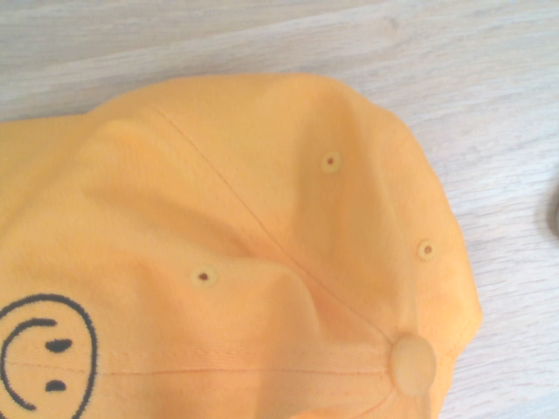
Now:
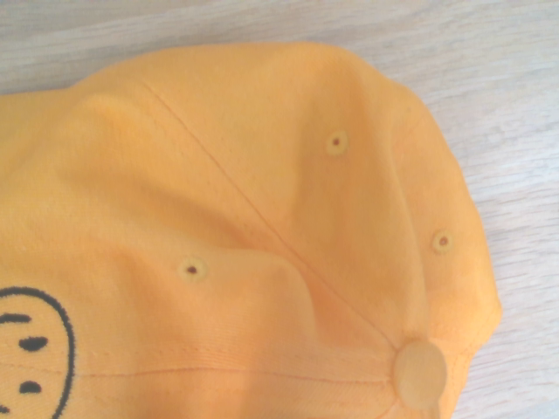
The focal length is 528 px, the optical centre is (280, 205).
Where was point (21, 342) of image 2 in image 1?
[47, 344]
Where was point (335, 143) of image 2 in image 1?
[330, 162]
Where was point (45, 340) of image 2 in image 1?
[70, 341]
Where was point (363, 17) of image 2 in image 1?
[350, 48]
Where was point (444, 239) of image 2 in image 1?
[428, 248]
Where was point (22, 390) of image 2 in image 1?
[48, 389]
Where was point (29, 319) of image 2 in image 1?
[55, 323]
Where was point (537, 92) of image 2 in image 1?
[509, 114]
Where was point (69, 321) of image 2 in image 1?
[92, 324]
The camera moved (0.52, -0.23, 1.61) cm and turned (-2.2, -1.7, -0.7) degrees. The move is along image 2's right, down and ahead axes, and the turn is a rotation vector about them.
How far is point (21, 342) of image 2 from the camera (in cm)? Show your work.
Same point in image 1: (47, 344)
Lens distortion: small
Corrected for the turn = (47, 344) rotated by (2.2, 1.7, 0.7) degrees = (66, 318)
Parallax in x = 66 - 21 = 45 px
Pixels from centre = 66 - 280 = -214 px
Depth = (focal length * move right - pixels from centre * move ahead) / parallax = (528 * 0.52 - (-214) * 1.61) / 45 = (274.56 - (-344.54)) / 45 = 619.1 / 45 = 13.8 cm
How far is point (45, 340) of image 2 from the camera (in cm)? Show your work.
Same point in image 1: (70, 341)
Lens distortion: small
Corrected for the turn = (70, 341) rotated by (2.2, 1.7, 0.7) degrees = (88, 316)
Parallax in x = 88 - 45 = 43 px
Pixels from centre = 88 - 280 = -192 px
Depth = (focal length * move right - pixels from centre * move ahead) / parallax = (528 * 0.52 - (-192) * 1.61) / 43 = (274.56 - (-309.12)) / 43 = 583.68 / 43 = 13.6 cm
